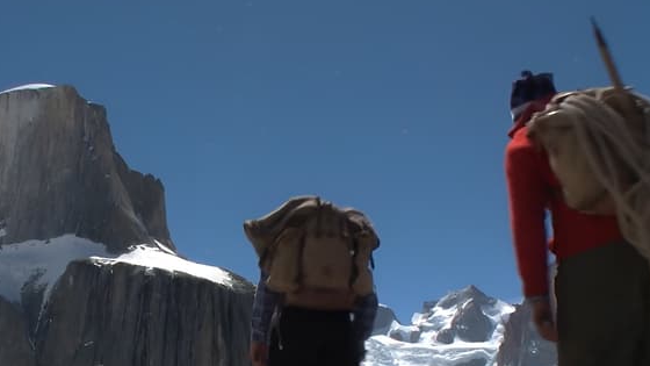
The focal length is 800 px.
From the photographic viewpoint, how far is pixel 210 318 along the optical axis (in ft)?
175

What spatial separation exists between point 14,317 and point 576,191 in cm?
5352

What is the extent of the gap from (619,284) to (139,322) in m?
51.6

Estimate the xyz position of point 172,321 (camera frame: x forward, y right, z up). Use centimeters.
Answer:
(5229, -1006, -909)

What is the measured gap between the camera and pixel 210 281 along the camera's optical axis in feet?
182

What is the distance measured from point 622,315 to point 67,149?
210 feet

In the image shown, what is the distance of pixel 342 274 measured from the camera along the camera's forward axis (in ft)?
14.1

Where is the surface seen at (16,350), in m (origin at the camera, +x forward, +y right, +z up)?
(49.22, -19.23, -10.43)

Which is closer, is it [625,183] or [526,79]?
[625,183]

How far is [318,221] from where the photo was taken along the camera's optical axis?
14.6 ft

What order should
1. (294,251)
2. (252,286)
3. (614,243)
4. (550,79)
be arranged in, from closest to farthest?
(614,243) < (550,79) < (294,251) < (252,286)

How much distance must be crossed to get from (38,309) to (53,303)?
1296mm

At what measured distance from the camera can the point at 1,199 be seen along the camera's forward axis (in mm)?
61216

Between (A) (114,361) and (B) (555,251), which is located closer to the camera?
(B) (555,251)

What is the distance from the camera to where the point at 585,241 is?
284 cm

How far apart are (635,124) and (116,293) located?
2094 inches

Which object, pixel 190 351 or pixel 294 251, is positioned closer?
pixel 294 251

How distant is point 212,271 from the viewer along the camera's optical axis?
59.7 meters

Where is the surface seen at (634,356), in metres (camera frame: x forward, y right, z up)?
(2.75, 1.05, -0.59)

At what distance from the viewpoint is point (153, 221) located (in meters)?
73.9

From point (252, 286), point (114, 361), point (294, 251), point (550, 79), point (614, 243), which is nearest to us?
point (614, 243)

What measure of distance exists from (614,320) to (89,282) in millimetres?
54087

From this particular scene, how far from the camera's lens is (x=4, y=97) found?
62.8 meters
